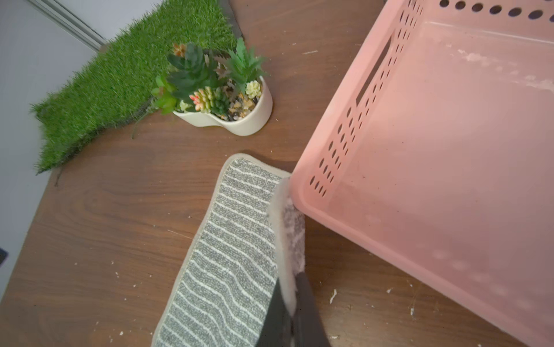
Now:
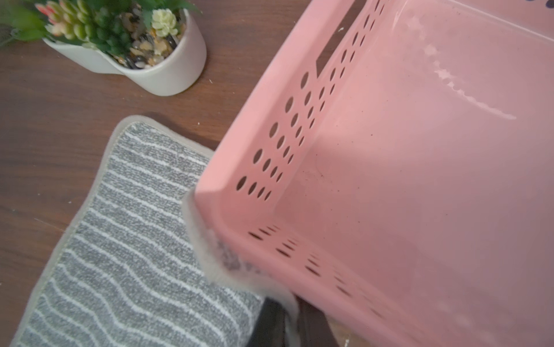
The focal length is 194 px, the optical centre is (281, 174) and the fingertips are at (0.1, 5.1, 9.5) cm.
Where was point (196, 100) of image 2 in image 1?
[268, 135]
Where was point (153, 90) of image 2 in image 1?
[238, 132]
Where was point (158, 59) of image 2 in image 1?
[246, 112]
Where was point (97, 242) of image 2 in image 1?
[215, 245]
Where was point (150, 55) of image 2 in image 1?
[240, 110]
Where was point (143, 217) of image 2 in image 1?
[246, 227]
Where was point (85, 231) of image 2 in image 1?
[206, 237]
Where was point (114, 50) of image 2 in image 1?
[221, 111]
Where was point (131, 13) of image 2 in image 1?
[226, 86]
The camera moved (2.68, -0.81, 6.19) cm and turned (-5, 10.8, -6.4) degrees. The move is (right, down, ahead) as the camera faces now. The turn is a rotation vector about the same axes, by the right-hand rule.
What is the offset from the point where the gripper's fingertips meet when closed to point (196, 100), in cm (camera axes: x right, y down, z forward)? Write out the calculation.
Match in image 1: (268, 135)
Lens distortion: small
Without the rotation = (268, 135) rotated by (5, -10.8, 6.4) degrees = (235, 112)
Disparity in x = 235 - 196 = 39 px
Pixels from centre = 235 - 281 = -46 px
Depth = (focal length · move right - pixels from centre · move ahead) / disparity = (194 · 2.68 - (-46) · 6.19) / 39 = (519.92 - (-284.74)) / 39 = 804.66 / 39 = 20.6 cm
Right of the camera ≈ -9.1 cm
Down from the camera ≈ -7.3 cm
Offset = (right, down, depth) - fingertips = (-9.1, -7.3, 20.6) - (0.1, 5.1, 9.5) = (-9.2, -12.4, 11.1) cm
Would the fingertips close on that exact spot? no
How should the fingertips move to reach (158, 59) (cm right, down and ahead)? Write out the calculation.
Match in image 1: (246, 112)
Lens distortion: small
Without the rotation = (246, 112) rotated by (5, -10.8, 6.4) degrees = (213, 83)
Disparity in x = 213 - 158 = 55 px
Pixels from centre = 213 - 281 = -68 px
Depth = (focal length · move right - pixels from centre · move ahead) / disparity = (194 · 2.68 - (-68) · 6.19) / 55 = (519.92 - (-420.92)) / 55 = 940.84 / 55 = 17.1 cm
Right of the camera ≈ -11.0 cm
Down from the camera ≈ -9.5 cm
Offset = (right, down, depth) - fingertips = (-11.0, -9.5, 17.1) - (0.1, 5.1, 9.5) = (-11.1, -14.6, 7.6) cm
Would the fingertips close on that exact spot? no
